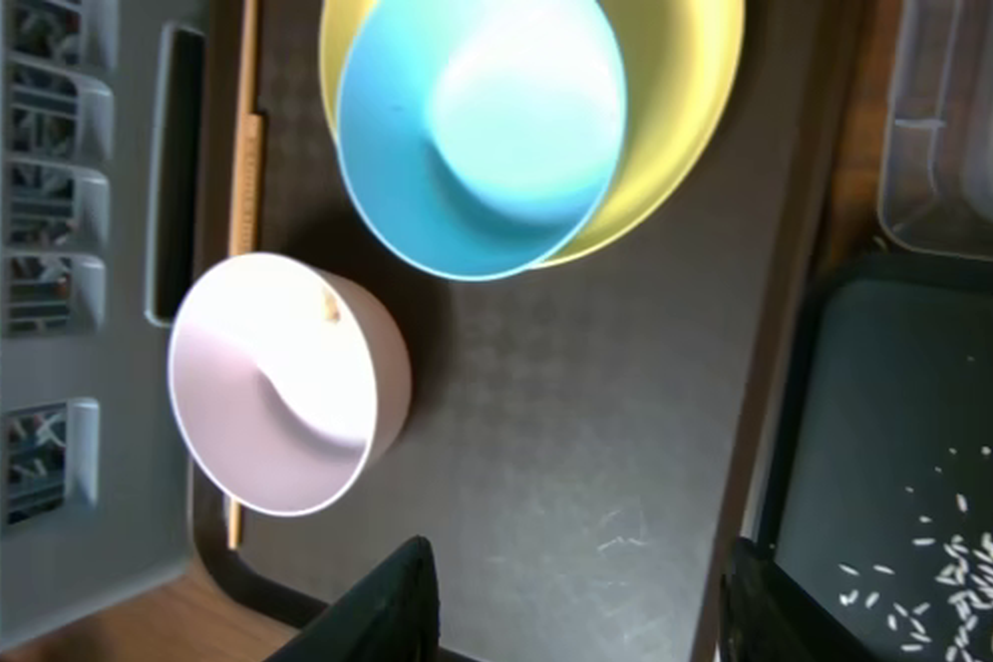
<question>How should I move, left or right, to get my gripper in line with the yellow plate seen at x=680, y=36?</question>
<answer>right</answer>
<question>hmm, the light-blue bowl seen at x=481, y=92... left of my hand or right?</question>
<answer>left</answer>
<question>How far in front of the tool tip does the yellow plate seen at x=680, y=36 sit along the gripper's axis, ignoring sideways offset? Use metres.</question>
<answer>0.206</answer>
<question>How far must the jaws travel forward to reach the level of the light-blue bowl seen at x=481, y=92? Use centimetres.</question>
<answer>23.1</answer>
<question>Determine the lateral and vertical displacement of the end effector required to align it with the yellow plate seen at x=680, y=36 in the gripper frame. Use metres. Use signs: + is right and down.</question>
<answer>(0.041, -0.080)</answer>
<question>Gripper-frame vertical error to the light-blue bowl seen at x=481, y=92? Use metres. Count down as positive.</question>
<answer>-0.059</answer>
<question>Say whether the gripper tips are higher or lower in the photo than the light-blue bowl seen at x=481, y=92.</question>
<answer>lower</answer>
